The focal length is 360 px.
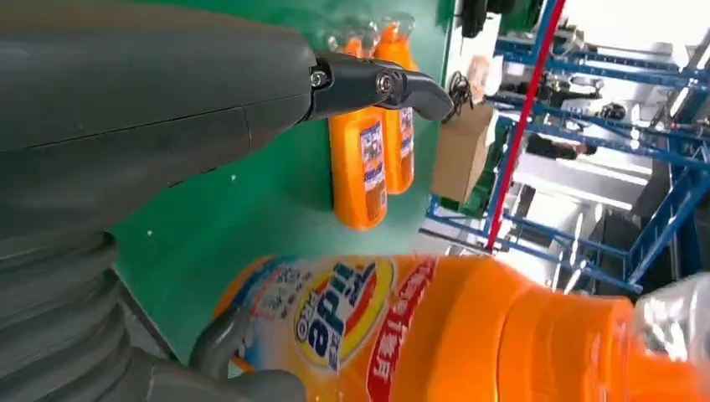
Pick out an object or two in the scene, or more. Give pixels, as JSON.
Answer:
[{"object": "bottle", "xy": [468, 334]}]

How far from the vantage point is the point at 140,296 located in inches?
12.62

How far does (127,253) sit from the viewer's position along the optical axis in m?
0.30

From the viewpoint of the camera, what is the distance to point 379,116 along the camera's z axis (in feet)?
1.53
